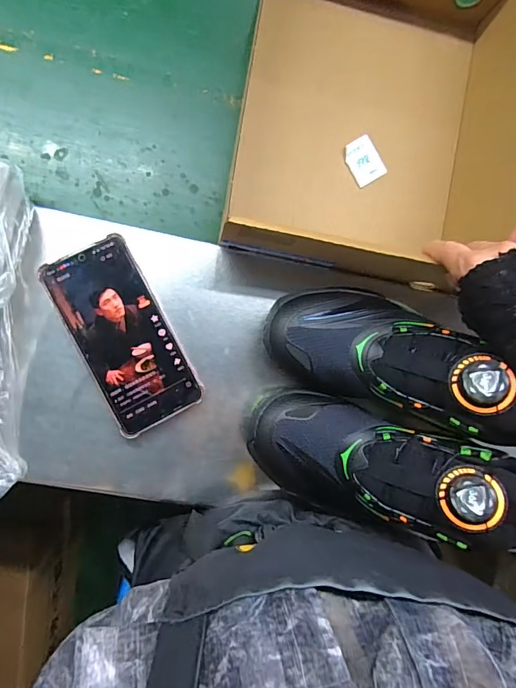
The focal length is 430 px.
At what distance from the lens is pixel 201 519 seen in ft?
1.200

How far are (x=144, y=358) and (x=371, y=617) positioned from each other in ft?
0.820

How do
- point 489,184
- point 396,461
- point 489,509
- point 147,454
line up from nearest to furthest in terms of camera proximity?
1. point 489,509
2. point 396,461
3. point 147,454
4. point 489,184

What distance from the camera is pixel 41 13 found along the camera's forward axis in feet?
1.324

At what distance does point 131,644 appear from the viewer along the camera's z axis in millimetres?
209

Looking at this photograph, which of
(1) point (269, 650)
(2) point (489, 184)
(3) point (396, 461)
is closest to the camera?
(1) point (269, 650)

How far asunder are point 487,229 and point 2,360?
0.468 metres

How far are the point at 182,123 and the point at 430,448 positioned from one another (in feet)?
1.216

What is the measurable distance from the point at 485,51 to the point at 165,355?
0.447 m

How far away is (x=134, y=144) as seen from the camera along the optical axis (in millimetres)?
410

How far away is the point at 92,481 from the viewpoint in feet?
1.227

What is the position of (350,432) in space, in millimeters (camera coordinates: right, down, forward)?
(73, 70, 337)

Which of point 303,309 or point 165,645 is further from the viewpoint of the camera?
point 303,309

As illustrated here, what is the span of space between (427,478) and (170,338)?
9.13 inches

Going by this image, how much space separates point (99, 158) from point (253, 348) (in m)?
0.236

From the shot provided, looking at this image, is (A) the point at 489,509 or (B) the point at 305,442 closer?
(A) the point at 489,509

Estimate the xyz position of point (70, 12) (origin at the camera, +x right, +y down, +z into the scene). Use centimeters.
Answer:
(-18.1, -32.1, 40.6)

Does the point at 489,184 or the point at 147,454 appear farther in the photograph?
the point at 489,184

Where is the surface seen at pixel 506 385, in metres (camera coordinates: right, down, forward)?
(0.166, 0.028, 0.287)

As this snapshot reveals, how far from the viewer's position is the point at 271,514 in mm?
368

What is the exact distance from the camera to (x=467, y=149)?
45.0 centimetres

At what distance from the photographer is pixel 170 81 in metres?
0.413

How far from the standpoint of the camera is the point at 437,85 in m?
0.451
